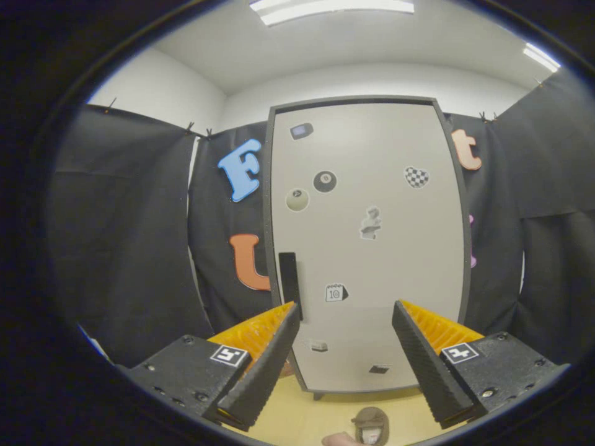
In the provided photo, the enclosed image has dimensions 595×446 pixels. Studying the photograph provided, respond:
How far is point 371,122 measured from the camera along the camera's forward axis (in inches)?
14.39

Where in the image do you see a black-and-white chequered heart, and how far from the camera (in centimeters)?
(416, 177), 33.5 centimeters

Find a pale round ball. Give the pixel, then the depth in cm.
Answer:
(297, 199), 40.0 cm

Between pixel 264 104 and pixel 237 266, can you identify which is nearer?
pixel 237 266

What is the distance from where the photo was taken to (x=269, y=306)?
0.858m

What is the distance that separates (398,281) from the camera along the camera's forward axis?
0.335 m

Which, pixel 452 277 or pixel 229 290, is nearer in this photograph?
pixel 452 277

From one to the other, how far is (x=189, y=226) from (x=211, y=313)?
0.577 metres

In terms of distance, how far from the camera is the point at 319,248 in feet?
1.256

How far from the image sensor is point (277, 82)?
4.683 ft

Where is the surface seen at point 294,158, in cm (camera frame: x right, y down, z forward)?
(-1.1, -15.7, 40.9)

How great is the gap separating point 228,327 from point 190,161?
1114mm

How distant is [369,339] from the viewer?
34.4 cm

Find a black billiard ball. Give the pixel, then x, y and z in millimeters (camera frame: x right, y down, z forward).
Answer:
(325, 181), at (53, -94, 387)

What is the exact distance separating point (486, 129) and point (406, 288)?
1.181m

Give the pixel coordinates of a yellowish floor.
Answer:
(308, 421)

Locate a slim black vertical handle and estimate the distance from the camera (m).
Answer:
(289, 279), 0.387 m

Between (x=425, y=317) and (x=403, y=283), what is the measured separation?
268 millimetres

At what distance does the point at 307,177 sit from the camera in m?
0.398

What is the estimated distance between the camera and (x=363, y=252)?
0.359 meters

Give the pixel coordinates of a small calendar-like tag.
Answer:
(336, 292)

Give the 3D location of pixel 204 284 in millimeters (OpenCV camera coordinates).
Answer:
(-536, 381, 978)

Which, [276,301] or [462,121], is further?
[462,121]
